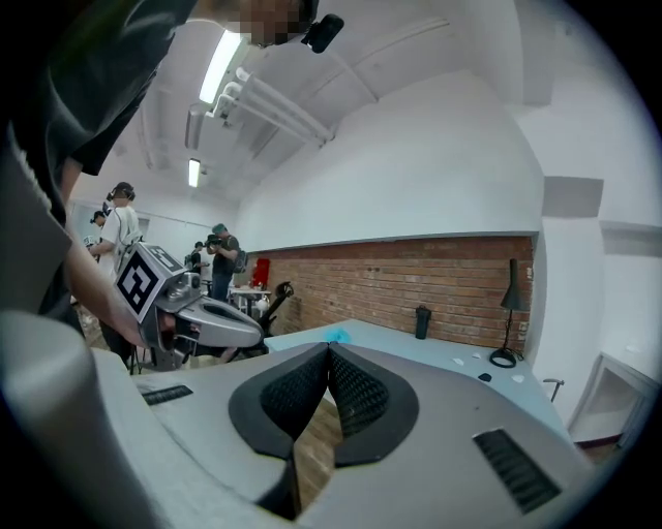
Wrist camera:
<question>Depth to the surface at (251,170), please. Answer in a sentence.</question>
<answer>The depth at the surface at (251,170) is 2.71 meters.</answer>
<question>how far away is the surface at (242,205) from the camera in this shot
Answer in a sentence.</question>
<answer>The surface at (242,205) is at a depth of 3.85 meters.</answer>
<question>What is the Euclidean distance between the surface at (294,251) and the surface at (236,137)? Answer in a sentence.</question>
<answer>Going straight from the surface at (294,251) to the surface at (236,137) covers 2.00 meters.</answer>
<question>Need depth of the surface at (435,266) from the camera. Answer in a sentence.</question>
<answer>The surface at (435,266) is at a depth of 0.92 meters.</answer>
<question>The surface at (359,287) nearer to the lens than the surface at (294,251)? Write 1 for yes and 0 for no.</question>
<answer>1</answer>
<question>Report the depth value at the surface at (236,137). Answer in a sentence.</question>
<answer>Looking through the camera, the surface at (236,137) is about 1.75 meters away.</answer>
